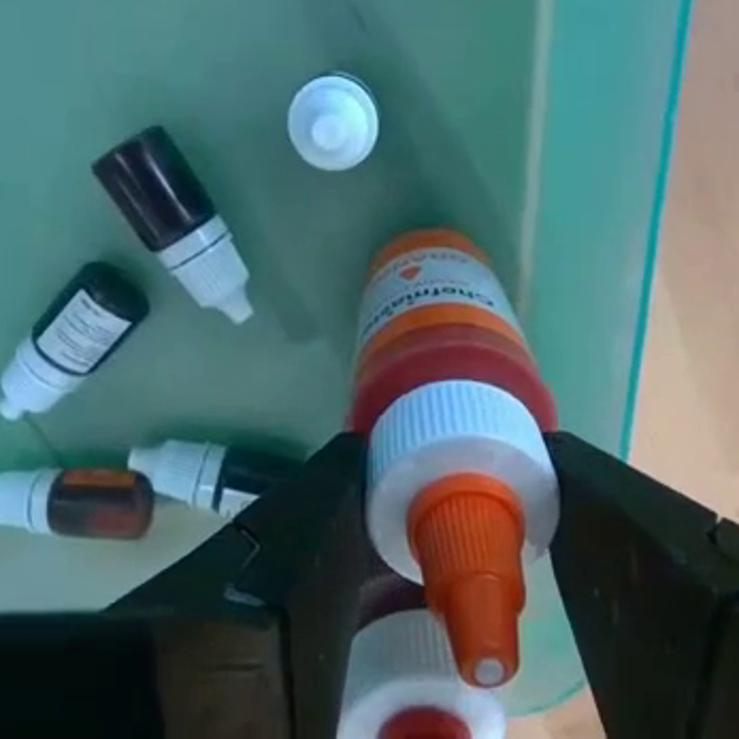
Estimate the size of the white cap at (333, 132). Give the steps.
Real size ~ 1.8 cm
Opposite edges: (333, 75), (333, 169)
Apparent size = 169 - 75 = 94 px
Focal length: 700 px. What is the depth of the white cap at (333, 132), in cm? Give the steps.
Distance = focal length * real size / apparent size = 700 * 1.8 / 94 = 13.4 cm
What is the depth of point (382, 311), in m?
0.133
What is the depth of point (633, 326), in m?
0.191
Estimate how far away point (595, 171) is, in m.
0.174
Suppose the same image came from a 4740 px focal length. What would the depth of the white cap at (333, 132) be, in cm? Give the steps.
Distance = focal length * real size / apparent size = 4740 * 1.8 / 94 = 90.8 cm
